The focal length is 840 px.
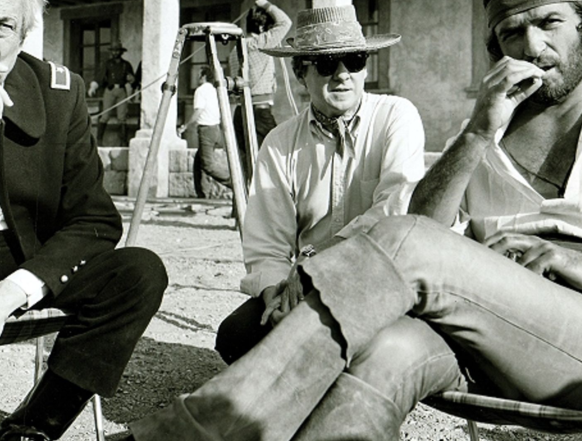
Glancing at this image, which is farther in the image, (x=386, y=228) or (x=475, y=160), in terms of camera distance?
(x=475, y=160)

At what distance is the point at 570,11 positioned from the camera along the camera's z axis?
2.41 m

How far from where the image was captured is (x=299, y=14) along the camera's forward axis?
10.5ft

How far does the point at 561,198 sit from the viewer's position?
2.31 m

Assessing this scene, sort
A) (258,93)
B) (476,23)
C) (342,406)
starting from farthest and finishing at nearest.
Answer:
(476,23) → (258,93) → (342,406)

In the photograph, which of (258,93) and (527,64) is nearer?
(527,64)

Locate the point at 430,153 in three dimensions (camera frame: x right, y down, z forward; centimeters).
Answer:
(185, -89, 1115)

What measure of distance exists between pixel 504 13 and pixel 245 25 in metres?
13.0

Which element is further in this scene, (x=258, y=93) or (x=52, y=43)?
(x=52, y=43)

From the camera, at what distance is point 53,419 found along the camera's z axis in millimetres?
2557

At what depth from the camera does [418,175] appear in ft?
9.41

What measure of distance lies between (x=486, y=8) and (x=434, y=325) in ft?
3.60

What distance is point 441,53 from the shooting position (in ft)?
44.1

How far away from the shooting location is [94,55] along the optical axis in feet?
56.3

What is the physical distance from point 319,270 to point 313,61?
134cm

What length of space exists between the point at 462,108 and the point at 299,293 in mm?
11844

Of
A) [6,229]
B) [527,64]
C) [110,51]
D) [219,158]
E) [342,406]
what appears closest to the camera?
[342,406]

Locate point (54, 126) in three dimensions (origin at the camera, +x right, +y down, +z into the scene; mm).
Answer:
(-806, -320, 2845)

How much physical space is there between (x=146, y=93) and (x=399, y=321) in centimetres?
1139

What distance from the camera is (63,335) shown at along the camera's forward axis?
8.45 feet

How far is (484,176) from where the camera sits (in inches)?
97.6

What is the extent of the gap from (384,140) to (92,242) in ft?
3.43

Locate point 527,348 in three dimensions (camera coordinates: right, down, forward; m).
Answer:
(0.52, 0.28, 1.87)
